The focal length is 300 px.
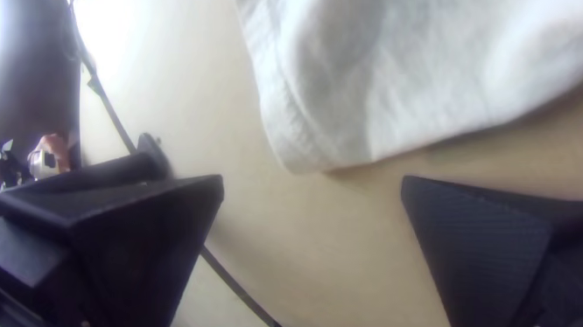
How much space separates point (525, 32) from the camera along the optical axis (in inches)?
2.83

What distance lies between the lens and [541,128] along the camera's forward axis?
84 mm

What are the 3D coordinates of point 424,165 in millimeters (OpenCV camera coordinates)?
(56, 2, 118)

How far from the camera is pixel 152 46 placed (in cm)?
21.3

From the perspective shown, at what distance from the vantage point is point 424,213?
0.092 metres

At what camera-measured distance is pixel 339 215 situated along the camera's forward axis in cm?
15.2

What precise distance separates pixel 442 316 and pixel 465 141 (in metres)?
0.099

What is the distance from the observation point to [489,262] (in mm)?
58

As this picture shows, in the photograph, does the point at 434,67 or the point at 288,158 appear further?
the point at 288,158

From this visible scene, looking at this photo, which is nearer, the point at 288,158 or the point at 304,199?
the point at 288,158

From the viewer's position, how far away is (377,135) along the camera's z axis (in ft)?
0.412

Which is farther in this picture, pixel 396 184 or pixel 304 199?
pixel 304 199

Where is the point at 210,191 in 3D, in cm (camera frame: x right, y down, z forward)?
(-2.9, 1.1, 10.6)

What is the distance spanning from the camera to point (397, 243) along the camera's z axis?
13.7 centimetres

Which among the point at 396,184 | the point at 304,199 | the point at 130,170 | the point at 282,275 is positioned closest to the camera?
the point at 396,184

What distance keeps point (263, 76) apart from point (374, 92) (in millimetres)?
54

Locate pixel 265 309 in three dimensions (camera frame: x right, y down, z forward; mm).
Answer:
(-22, 120, 223)

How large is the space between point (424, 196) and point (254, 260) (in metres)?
0.148

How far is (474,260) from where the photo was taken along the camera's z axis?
0.065m

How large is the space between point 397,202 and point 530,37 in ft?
0.293

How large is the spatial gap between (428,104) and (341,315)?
14.1 cm

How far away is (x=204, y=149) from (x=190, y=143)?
1.7 centimetres

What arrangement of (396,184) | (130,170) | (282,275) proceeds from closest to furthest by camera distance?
(396,184), (282,275), (130,170)
